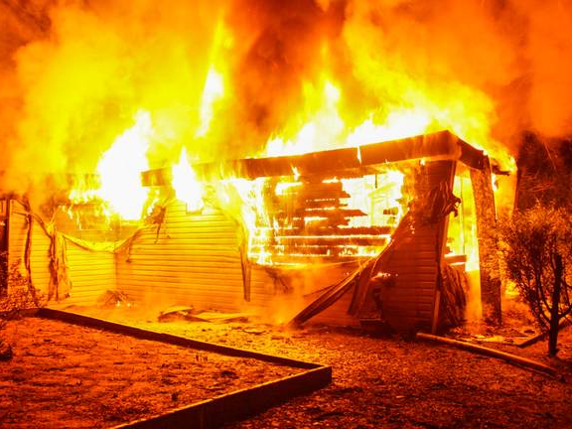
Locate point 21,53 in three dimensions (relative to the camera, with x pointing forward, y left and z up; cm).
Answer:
(1677, 833, 508)

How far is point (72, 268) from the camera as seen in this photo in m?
13.9

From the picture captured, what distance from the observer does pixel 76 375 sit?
7.24m

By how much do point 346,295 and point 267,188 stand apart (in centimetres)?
300

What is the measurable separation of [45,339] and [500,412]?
25.8ft

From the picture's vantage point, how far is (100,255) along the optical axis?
1459 centimetres

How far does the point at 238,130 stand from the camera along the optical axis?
736 inches

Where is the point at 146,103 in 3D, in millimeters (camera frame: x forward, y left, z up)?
(19519, 5120, 4063)

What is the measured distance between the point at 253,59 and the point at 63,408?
15932 mm

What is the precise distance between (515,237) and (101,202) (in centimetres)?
1061

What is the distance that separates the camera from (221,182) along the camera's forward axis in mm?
12513

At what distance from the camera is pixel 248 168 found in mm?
11816

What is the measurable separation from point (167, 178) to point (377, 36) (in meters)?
7.13

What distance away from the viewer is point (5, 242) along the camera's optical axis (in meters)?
12.8

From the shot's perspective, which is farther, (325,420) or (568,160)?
(568,160)

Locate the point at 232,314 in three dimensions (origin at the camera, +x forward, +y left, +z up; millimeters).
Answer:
(12161, 1216, -2283)

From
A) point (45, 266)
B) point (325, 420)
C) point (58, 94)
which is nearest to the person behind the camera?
point (325, 420)

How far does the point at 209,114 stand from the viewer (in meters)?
17.9

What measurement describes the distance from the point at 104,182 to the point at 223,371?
8649mm

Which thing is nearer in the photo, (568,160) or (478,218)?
(478,218)

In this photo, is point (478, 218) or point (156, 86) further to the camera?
point (156, 86)

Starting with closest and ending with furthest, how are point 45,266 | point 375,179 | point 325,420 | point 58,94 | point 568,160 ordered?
point 325,420
point 375,179
point 45,266
point 58,94
point 568,160

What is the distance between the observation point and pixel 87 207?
47.2 ft
